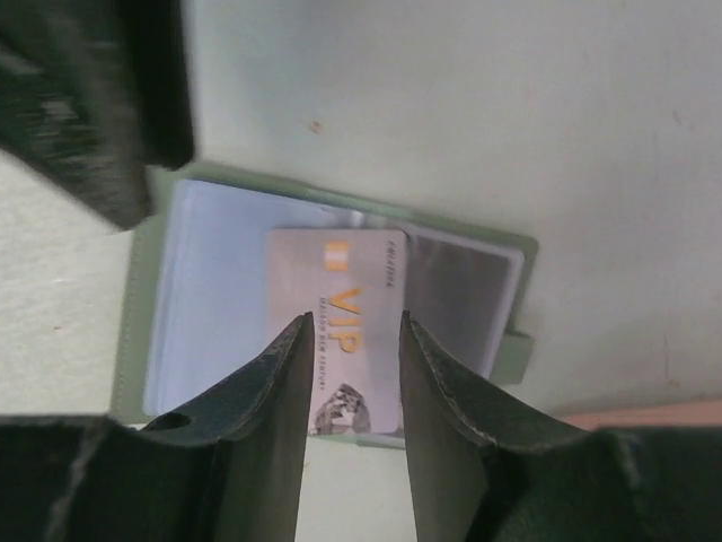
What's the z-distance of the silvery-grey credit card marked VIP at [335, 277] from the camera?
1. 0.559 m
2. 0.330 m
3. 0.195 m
3.

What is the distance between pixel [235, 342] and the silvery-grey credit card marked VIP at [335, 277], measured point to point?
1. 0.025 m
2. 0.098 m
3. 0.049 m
3.

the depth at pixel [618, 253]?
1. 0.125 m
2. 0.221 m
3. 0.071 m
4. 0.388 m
2.

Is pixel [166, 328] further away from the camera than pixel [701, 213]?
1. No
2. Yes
1.

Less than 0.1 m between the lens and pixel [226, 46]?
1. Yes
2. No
2.

